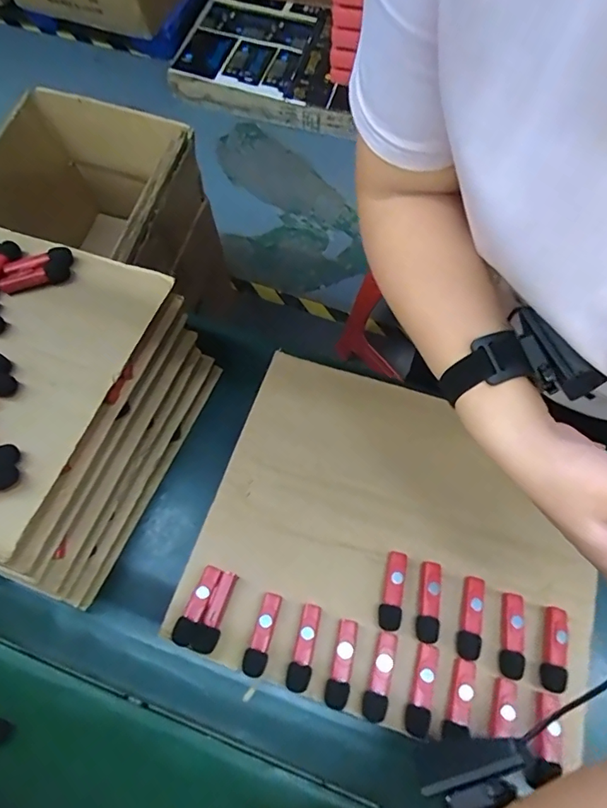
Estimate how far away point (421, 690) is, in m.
0.382
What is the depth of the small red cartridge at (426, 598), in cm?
41.9
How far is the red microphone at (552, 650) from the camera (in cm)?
40.2
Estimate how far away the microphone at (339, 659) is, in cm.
39.8
